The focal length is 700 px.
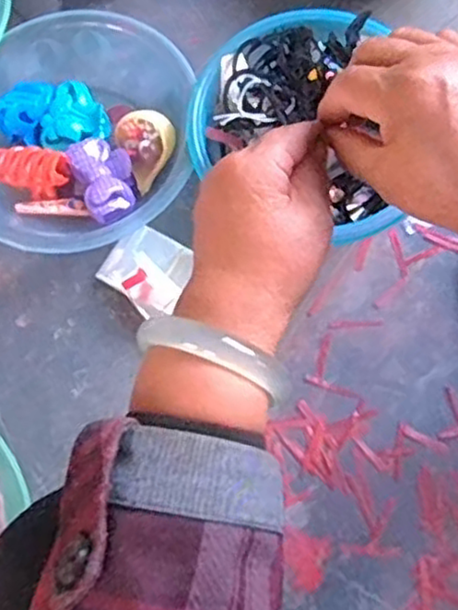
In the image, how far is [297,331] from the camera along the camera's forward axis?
81.8cm

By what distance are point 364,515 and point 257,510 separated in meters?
0.514

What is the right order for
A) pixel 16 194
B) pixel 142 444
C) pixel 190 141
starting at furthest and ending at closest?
pixel 16 194, pixel 190 141, pixel 142 444

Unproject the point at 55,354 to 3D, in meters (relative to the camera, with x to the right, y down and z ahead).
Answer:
(-0.156, 0.040, 0.652)

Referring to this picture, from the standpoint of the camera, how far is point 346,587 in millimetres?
773

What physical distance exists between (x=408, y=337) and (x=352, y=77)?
0.544 m

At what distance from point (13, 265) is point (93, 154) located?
13.1cm

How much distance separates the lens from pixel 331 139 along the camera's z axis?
13.83 inches

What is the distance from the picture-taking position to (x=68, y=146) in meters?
0.649

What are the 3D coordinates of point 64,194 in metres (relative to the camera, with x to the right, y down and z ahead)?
(-0.157, -0.108, 0.665)

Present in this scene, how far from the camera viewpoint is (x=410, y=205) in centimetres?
31.3

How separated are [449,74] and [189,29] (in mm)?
494

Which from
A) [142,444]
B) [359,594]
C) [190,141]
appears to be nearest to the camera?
[142,444]

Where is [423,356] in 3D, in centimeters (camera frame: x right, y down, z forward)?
(22.0, 5.2, 81.1)

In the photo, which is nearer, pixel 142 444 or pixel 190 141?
pixel 142 444

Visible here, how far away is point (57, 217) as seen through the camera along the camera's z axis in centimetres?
66.4

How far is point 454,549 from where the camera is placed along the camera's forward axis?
0.769 m

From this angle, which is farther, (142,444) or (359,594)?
(359,594)

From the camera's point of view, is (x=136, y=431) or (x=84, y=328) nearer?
(x=136, y=431)

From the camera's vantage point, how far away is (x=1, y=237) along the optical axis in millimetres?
611

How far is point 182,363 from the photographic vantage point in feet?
1.005

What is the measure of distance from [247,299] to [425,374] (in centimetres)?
54.5

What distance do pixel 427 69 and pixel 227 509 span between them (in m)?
0.199
